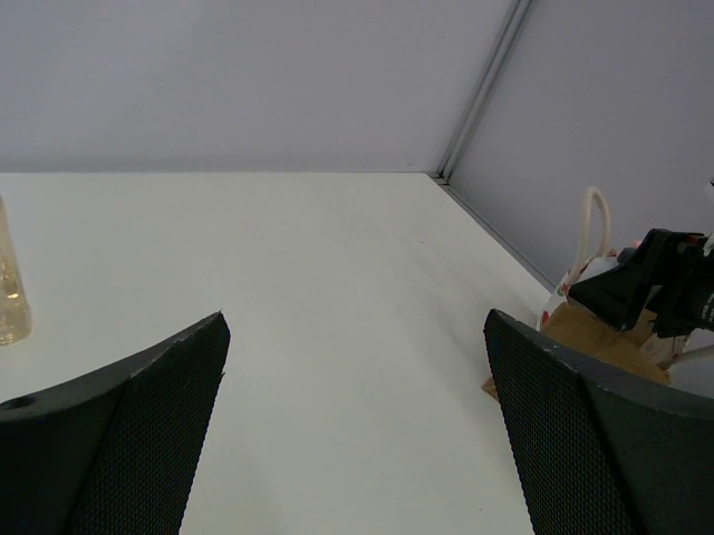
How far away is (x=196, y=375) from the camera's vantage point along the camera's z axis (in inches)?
4.79

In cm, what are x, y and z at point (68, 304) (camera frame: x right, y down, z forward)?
(-31.1, 3.6, 45.9)

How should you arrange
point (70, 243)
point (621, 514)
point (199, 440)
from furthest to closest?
point (70, 243) → point (199, 440) → point (621, 514)

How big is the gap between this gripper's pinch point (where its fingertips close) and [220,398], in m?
0.330

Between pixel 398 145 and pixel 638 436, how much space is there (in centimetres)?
91.0

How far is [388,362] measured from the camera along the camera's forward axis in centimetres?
52.8

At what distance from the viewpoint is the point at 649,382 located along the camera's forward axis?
0.083 m

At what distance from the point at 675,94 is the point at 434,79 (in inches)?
15.79

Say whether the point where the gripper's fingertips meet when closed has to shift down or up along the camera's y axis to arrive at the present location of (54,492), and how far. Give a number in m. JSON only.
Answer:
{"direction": "down", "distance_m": 0.017}

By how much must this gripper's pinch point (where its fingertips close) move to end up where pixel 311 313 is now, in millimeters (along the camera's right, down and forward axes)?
(-60, 36, 403)

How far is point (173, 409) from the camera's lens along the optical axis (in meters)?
0.107

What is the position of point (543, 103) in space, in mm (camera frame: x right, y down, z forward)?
(349, -320, 825)

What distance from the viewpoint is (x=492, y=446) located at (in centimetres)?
48.1

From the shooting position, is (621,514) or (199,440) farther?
(199,440)

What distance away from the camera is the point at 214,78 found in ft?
2.129

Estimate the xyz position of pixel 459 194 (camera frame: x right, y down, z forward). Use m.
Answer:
(0.229, -0.179, 1.015)

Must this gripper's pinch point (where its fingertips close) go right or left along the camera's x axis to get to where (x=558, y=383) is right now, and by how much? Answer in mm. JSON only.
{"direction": "right", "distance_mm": 44}

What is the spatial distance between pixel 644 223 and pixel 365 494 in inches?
24.85

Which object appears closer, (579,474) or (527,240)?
(579,474)

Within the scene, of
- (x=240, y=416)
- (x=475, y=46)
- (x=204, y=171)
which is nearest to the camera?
(x=240, y=416)

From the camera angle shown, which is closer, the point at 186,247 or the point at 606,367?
the point at 606,367

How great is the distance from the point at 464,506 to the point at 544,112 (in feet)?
2.345

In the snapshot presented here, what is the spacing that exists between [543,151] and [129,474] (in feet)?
2.937

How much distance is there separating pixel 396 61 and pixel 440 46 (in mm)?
94

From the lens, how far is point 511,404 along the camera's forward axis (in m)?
0.123

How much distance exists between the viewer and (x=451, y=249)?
768mm

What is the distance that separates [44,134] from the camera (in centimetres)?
58.9
